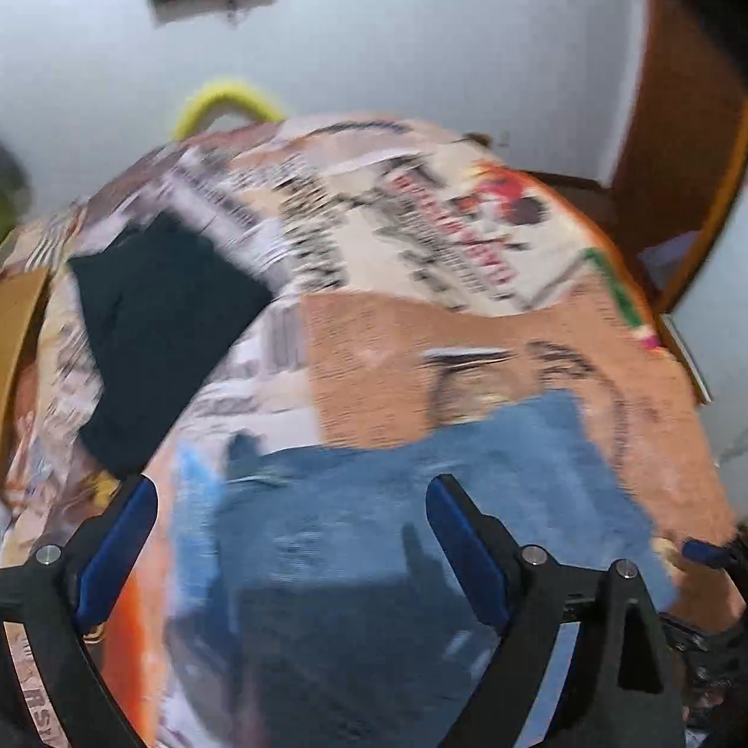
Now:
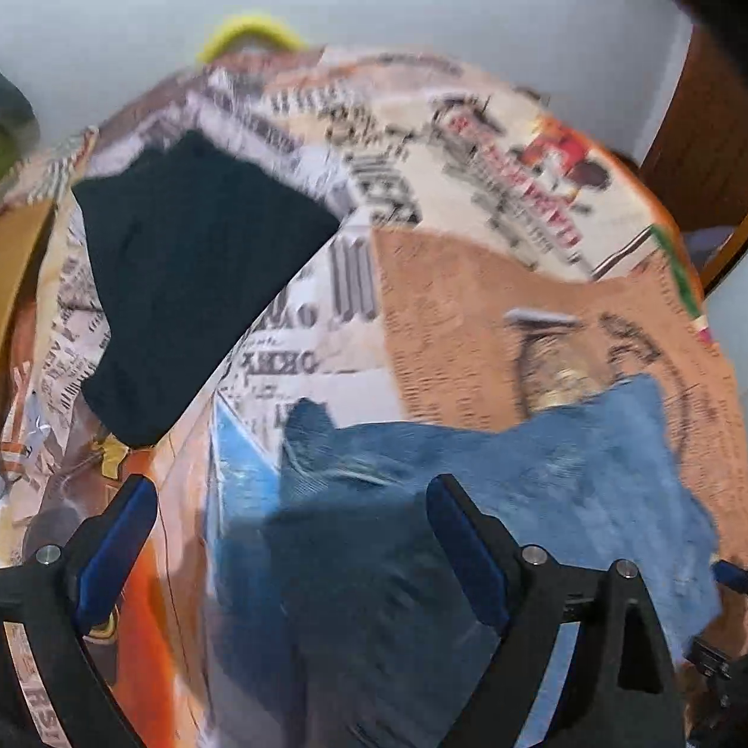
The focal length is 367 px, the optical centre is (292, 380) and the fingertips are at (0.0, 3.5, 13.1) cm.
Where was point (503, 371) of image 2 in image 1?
[416, 402]
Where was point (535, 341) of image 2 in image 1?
[454, 374]
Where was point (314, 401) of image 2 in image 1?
[253, 434]
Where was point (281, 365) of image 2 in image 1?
[229, 408]
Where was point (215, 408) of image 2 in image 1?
[178, 443]
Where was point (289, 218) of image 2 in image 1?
[236, 290]
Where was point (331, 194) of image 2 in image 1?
[272, 267]
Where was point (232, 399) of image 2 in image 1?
[191, 435]
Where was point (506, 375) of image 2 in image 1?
[419, 405]
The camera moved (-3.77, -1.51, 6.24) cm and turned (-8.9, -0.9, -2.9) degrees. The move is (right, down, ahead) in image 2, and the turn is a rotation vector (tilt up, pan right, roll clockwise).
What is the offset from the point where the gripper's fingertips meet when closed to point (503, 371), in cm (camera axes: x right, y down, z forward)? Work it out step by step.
Match in image 1: (416, 402)
Lens distortion: too large to triangulate
Estimated depth ≈ 21.9 cm
Right of the camera ≈ 14.2 cm
Down from the camera ≈ -0.6 cm
Offset = (right, down, depth) − fingertips = (14.2, -0.6, 21.9) − (0.0, 3.5, 13.1) = (14.2, -4.1, 8.8) cm
Is that point where the fingertips would close? no
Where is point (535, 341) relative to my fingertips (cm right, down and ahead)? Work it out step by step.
Match in image 1: (454, 374)
Lens distortion: too large to triangulate
Estimated depth ≈ 24.0 cm
Right of the camera ≈ 19.0 cm
Down from the camera ≈ -3.0 cm
Offset = (right, down, depth) − fingertips = (19.0, -3.0, 24.0) − (0.0, 3.5, 13.1) = (19.0, -6.5, 10.9) cm
Is that point where the fingertips would close? no
